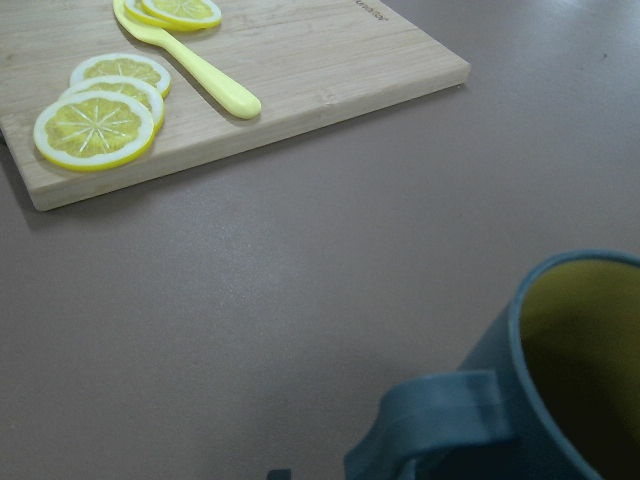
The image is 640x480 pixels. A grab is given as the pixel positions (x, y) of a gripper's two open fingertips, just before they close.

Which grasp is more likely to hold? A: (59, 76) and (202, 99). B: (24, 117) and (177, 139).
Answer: B

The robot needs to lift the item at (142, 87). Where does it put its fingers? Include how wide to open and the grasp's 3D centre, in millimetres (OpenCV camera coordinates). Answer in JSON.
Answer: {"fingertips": [[27, 113], [179, 135]], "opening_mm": 82, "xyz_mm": [-119, -65, 256]}

